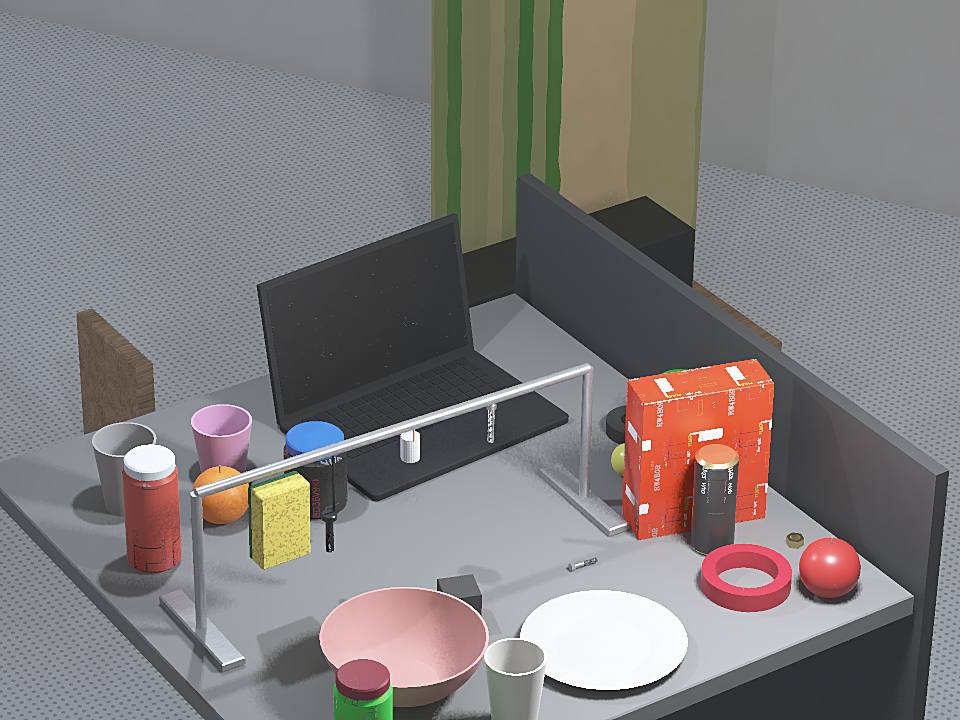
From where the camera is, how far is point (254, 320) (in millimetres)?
6313

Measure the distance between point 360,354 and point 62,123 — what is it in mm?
2833

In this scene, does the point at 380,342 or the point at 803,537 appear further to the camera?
the point at 380,342

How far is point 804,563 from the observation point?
3.937m

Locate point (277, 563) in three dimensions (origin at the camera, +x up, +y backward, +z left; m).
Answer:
(-0.237, -3.857, 0.236)

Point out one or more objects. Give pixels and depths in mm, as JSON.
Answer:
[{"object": "box", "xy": [686, 427], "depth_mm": 3993}, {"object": "sponge", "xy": [279, 520], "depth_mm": 3828}]

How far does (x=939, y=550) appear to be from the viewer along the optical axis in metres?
3.940

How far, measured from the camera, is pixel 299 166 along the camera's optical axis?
22.457 feet

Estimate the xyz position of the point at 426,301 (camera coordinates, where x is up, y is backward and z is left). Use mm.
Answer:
(77, -4351, 70)

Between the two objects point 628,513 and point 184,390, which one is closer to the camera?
point 628,513

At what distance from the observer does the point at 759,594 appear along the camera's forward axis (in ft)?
12.870

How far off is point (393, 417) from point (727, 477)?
0.511 m

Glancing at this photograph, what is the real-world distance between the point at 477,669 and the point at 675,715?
0.776 meters

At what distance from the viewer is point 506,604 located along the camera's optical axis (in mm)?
3942

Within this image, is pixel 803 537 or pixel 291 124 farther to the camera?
pixel 291 124

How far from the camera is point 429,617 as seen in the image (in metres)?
3.855

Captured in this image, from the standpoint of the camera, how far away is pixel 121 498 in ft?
13.364

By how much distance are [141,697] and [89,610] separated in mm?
260
